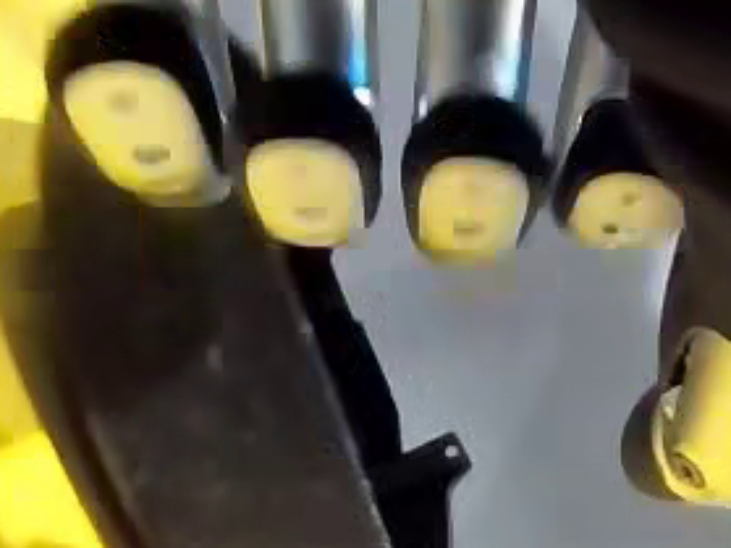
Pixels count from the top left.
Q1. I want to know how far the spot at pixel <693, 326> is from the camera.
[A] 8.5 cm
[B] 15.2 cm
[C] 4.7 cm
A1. A

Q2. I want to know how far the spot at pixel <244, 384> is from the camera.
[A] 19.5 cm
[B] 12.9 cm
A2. B

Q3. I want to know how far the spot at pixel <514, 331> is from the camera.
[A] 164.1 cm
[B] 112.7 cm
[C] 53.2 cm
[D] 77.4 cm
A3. D

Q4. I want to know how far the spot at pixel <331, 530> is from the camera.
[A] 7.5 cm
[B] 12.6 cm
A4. B

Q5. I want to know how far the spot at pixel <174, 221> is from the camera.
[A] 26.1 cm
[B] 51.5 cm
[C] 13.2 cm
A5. C

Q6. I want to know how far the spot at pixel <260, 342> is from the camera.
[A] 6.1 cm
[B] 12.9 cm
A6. B

